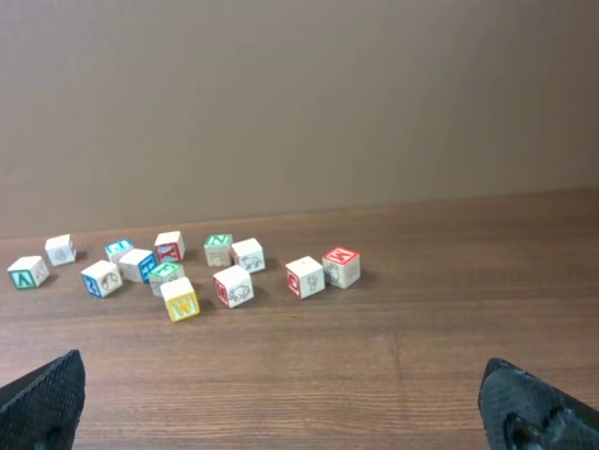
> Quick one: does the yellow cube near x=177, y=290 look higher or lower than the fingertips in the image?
In the image, the yellow cube near x=177, y=290 appears higher than the fingertips.
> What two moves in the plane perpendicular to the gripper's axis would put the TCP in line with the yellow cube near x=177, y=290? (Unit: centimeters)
The in-plane displacement from the gripper axis to the yellow cube near x=177, y=290 amounts to 10.9 centimetres left and 16.3 centimetres down.
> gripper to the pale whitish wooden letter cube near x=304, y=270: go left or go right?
With respect to the fingers, the pale whitish wooden letter cube near x=304, y=270 is located on the right.
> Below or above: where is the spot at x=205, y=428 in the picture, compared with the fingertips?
The spot at x=205, y=428 appears below the fingertips in the picture.
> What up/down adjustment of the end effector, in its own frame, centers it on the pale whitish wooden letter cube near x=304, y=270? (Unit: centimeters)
The gripper's vertical error to the pale whitish wooden letter cube near x=304, y=270, expressed in its own frame, is 14.8 centimetres down.
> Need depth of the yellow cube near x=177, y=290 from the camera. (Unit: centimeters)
The picture puts the yellow cube near x=177, y=290 at a depth of 42.1 centimetres.
